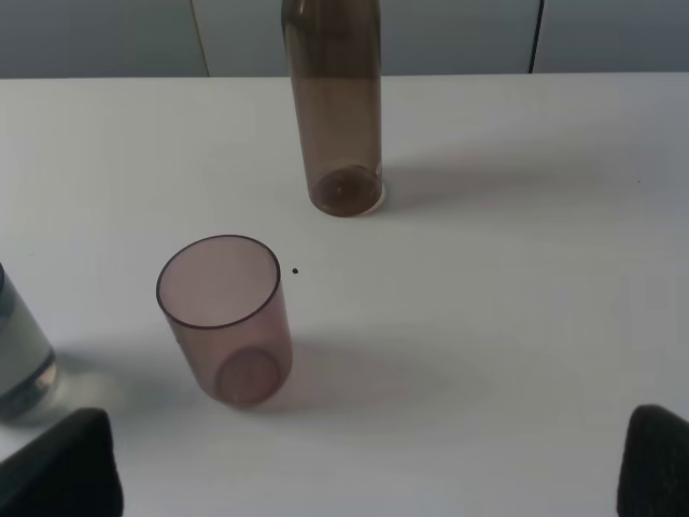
How far back from the lens is the point at x=109, y=203? I need it in centimeters. 56 cm
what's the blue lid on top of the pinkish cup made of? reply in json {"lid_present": false, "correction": "the pinkish cup has no lid, its top is open"}
Tell me the distance from the camera to the point at x=452, y=310. I need it in centimeters. 46 cm
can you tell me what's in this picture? a white surface holds an open see-through pinkish cup, a tall brown translucent container behind it and a partly visible clear one at the left, with dark gripper tips at the lower corners.
Please report the distance between the lens and the bottle at x=335, y=102. I need it in centimeters. 45 cm
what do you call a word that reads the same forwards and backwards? it's called a palindrome.
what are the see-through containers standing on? a white table
Please tell me the depth of the point at x=365, y=255 as seen from the camera. I need it in centimeters. 50 cm
